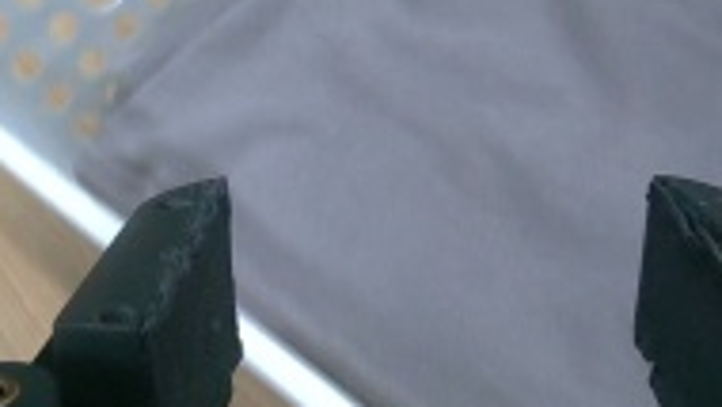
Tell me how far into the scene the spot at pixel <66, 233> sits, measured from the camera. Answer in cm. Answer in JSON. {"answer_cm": 25.3}
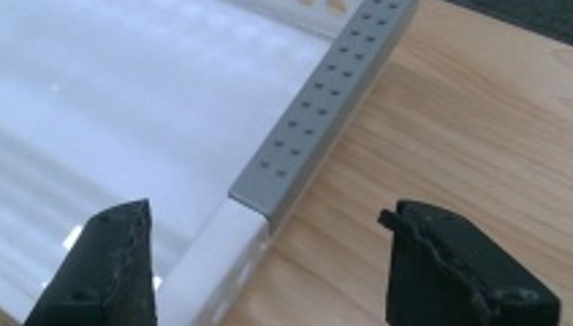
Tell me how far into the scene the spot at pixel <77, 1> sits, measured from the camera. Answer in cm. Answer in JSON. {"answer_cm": 27.2}
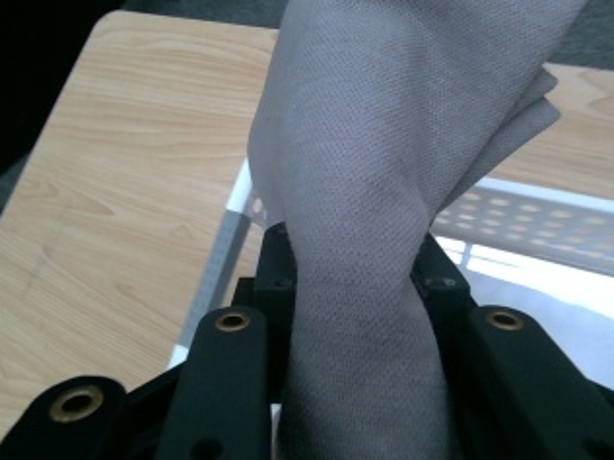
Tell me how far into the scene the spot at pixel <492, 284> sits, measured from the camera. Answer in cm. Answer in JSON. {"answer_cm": 25.9}
